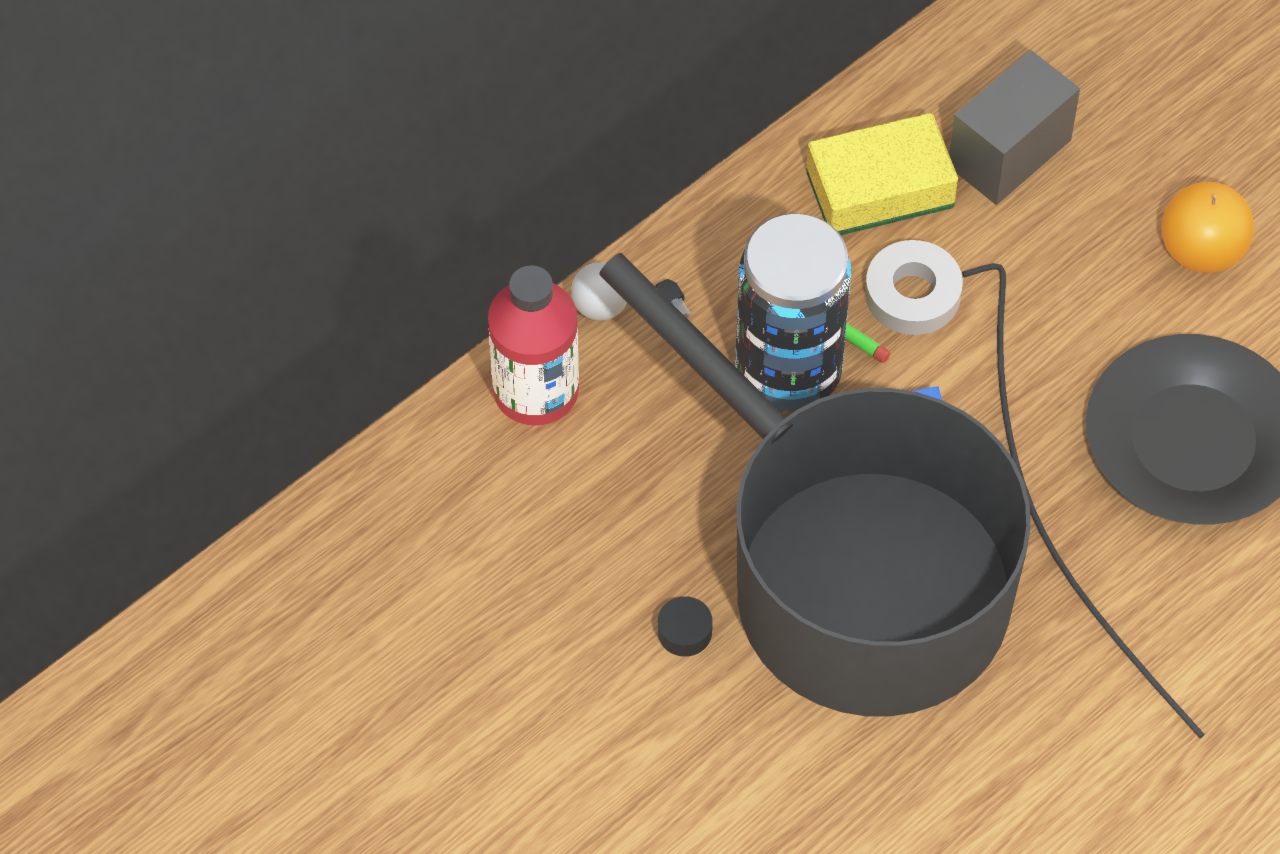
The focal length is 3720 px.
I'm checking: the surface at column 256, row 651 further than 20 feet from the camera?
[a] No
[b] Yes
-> [a] No
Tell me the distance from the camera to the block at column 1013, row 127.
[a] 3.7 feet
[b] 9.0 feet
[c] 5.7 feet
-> [b] 9.0 feet
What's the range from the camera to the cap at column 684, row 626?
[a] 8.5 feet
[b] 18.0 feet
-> [a] 8.5 feet
